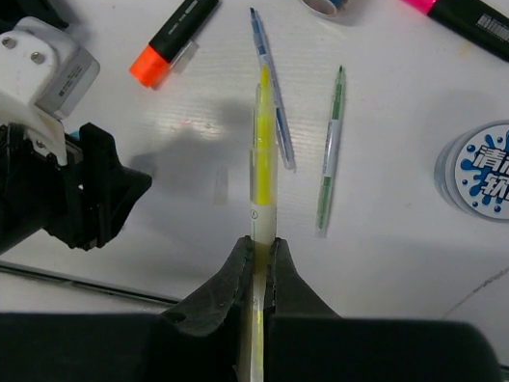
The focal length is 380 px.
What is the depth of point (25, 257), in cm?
41.9
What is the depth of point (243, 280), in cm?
10.0
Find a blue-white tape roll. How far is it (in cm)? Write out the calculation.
Pixel: (506, 169)
Endpoints: (494, 121), (504, 221)
Apparent span = √((504 - 494)² + (221 - 121)²) = 100 px
Actual span ≈ 6.2 cm
Depth = focal length × actual span / apparent span = 380 × 6.2 / 100 = 23.6 cm
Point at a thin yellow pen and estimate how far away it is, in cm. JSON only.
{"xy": [263, 154], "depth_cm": 12.6}
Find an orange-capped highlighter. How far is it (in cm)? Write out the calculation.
Pixel: (174, 35)
Endpoints: (163, 27), (186, 44)
Apparent span = √((186 - 163)² + (44 - 27)²) = 29 px
Actual span ≈ 2.5 cm
Depth = focal length × actual span / apparent span = 380 × 2.5 / 29 = 32.8 cm
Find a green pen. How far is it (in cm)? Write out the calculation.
Pixel: (329, 150)
Endpoints: (320, 236), (343, 66)
Apparent span = √((343 - 320)² + (236 - 66)²) = 172 px
Actual span ≈ 14.5 cm
Depth = focal length × actual span / apparent span = 380 × 14.5 / 172 = 32.0 cm
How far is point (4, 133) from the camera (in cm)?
22.5
